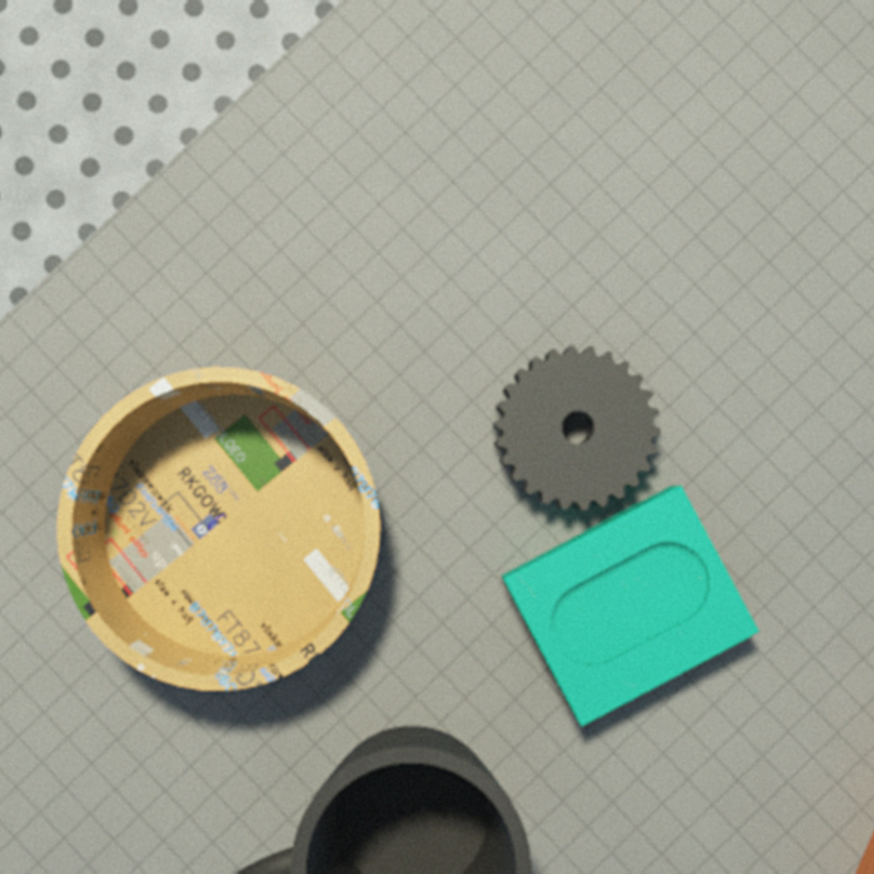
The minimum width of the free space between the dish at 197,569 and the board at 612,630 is 45 millimetres.
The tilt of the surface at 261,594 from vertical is 90 degrees.
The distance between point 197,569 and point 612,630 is 150 millimetres.
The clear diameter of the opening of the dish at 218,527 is 98 millimetres.
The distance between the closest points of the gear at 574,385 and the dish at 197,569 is 46 millimetres.
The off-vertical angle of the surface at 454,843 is 90 degrees.
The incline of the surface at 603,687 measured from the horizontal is 0 degrees.
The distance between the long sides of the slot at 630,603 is 29 millimetres.
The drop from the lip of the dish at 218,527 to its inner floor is 37 millimetres.
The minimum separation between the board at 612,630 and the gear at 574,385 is 6 millimetres.
